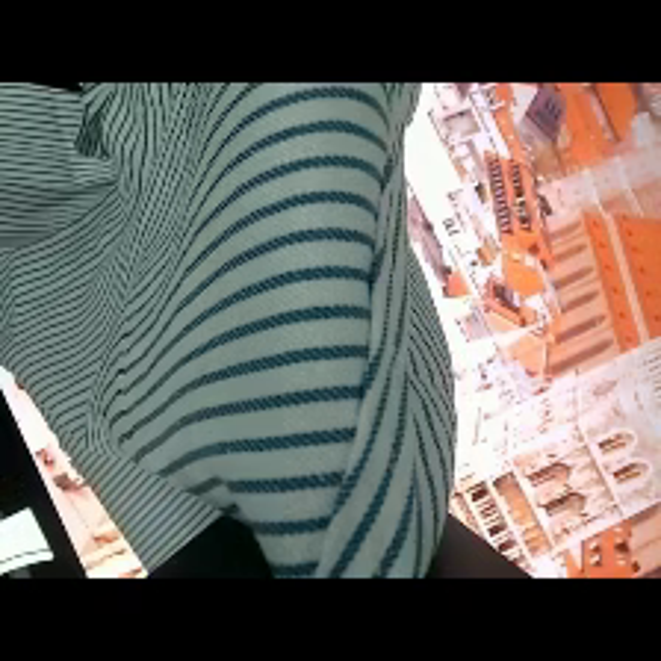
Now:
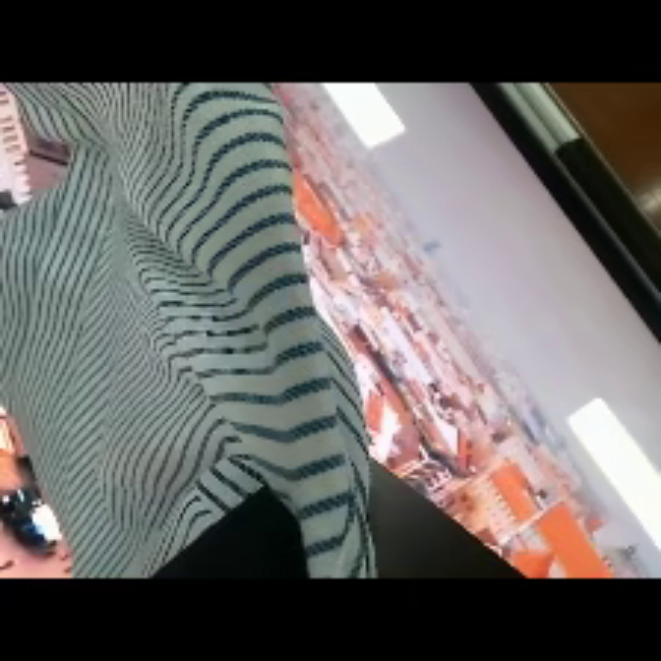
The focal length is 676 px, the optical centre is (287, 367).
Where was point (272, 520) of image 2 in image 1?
on the gripper
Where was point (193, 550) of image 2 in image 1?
on the gripper
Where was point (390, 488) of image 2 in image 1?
on the gripper
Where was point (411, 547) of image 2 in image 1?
on the gripper
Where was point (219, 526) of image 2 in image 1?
on the gripper
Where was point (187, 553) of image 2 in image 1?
on the gripper
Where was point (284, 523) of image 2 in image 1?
on the gripper
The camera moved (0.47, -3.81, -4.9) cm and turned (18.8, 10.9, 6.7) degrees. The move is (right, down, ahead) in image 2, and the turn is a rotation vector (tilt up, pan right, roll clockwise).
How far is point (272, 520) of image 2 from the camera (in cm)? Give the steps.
Same point in image 1: it moves with the camera, so can't triangulate
Estimated depth ≈ 12.0 cm
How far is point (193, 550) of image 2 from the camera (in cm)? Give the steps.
Same point in image 1: it moves with the camera, so can't triangulate
Estimated depth ≈ 10.9 cm
